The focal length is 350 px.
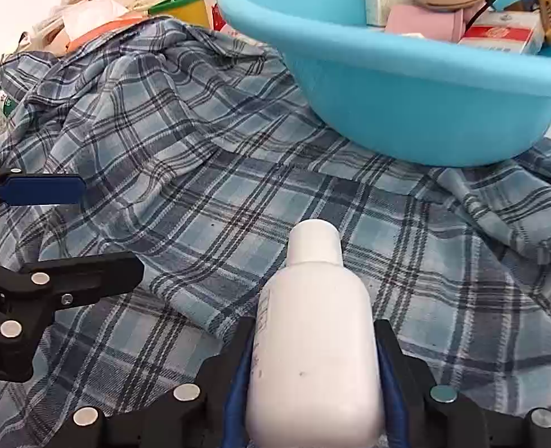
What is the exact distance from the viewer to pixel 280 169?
0.820 ft

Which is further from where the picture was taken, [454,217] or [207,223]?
[207,223]

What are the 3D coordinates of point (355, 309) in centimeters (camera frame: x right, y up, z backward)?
(2.4, -2.6, -10.0)

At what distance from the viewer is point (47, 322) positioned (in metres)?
0.096

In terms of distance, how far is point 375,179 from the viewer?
226 millimetres

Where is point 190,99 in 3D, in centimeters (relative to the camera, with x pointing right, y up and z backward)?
(-8.8, 12.7, -33.0)

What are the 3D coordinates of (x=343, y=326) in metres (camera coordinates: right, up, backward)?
(0.019, -0.029, -0.093)

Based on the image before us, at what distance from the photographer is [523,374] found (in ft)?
0.313

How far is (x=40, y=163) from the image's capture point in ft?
0.993

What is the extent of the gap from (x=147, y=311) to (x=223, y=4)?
187mm

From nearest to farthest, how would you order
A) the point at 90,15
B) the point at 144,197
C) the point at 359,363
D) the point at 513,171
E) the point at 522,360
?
the point at 359,363
the point at 522,360
the point at 513,171
the point at 144,197
the point at 90,15

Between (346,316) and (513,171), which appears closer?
(346,316)

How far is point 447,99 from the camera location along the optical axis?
0.480 ft

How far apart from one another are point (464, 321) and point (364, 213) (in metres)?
0.089

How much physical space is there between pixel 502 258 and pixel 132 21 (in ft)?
1.778

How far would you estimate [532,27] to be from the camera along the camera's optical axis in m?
0.169

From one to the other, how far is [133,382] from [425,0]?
0.343 m

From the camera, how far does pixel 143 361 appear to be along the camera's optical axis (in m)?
0.165

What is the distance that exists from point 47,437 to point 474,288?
0.247 metres

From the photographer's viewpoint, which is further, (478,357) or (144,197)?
(144,197)

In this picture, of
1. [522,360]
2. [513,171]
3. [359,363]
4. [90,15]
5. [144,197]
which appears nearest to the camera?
[359,363]

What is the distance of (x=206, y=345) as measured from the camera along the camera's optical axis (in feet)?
0.544

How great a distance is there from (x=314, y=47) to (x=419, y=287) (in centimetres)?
12.7
